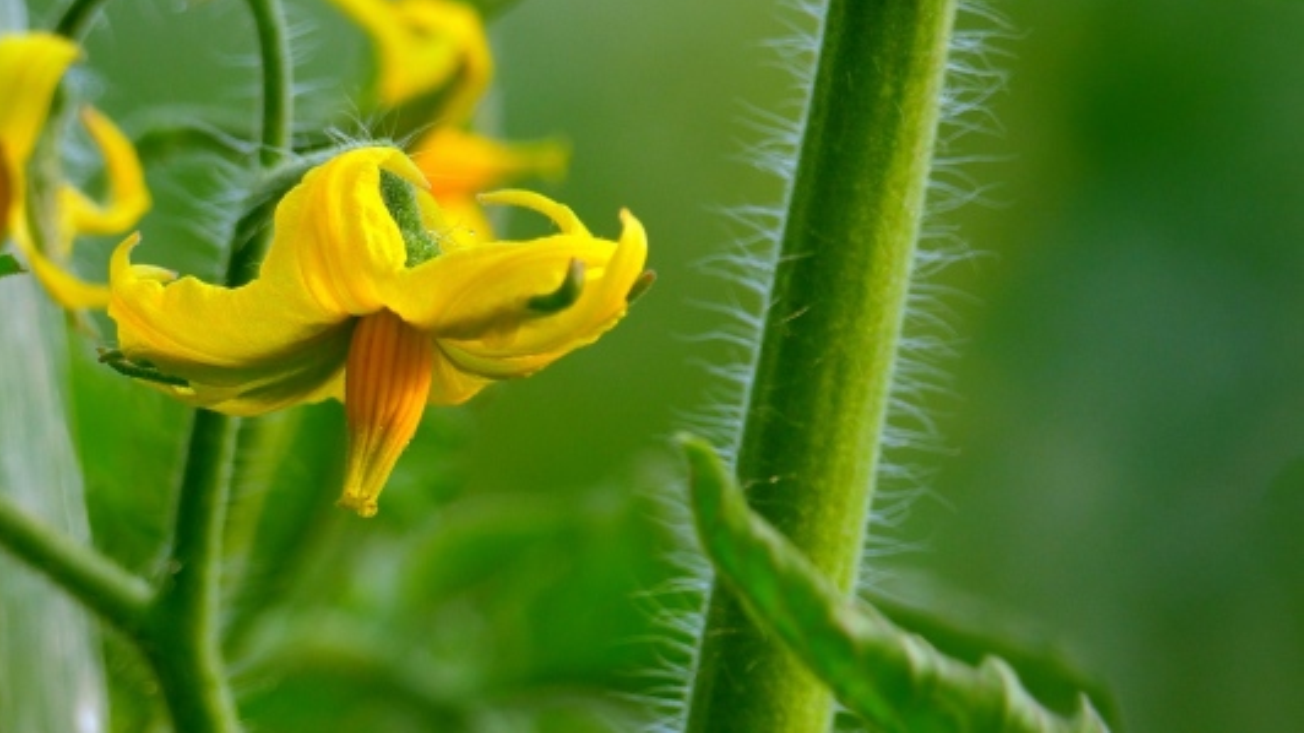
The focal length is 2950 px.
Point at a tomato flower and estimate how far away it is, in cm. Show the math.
Location: (376, 310)
Edges: (121, 344), (650, 275)
Size in the image = √((650 − 121)² + (344 − 275)²) = 533 px
Real size ≈ 2.1 cm
Distance = focal length × real size ÷ size in the image = 2950 × 2.1 ÷ 533 = 11.6 cm
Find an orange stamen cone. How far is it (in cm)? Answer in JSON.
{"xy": [381, 403], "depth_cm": 12.1}
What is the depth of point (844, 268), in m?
0.118
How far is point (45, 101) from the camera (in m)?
0.141
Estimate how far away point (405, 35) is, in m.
0.162
